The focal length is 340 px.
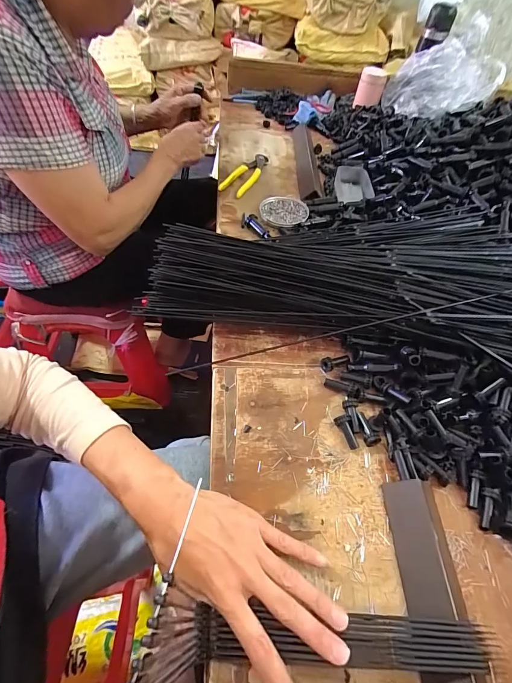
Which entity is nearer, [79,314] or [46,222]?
[46,222]

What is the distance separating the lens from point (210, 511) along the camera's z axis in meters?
0.312

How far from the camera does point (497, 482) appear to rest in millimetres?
365

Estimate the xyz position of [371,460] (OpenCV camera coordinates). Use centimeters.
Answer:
(12.8, 13.0, 38.3)

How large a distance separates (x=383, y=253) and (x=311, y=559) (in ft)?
1.235

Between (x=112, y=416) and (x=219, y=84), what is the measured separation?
2.174m

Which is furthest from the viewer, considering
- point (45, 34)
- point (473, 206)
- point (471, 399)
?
point (473, 206)

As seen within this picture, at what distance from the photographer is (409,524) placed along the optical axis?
1.096 feet

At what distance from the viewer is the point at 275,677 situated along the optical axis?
0.258m

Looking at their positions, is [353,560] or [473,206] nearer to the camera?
[353,560]

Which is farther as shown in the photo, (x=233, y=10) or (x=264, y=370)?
(x=233, y=10)

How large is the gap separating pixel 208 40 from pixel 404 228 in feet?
5.913

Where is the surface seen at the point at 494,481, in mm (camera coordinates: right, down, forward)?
(250, 146, 366)

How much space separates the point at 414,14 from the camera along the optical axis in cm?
151.3

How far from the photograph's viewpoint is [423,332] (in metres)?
0.414

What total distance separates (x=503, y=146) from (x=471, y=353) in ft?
1.504

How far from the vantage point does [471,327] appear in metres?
0.407

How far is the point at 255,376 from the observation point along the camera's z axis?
1.408 feet

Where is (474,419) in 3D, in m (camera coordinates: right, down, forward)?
(0.252, 0.089, 0.400)

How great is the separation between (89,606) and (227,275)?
896mm

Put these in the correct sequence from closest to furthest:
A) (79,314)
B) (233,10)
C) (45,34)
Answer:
(45,34)
(79,314)
(233,10)

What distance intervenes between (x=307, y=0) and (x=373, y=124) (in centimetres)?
142.4

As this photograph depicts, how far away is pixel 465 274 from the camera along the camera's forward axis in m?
0.456
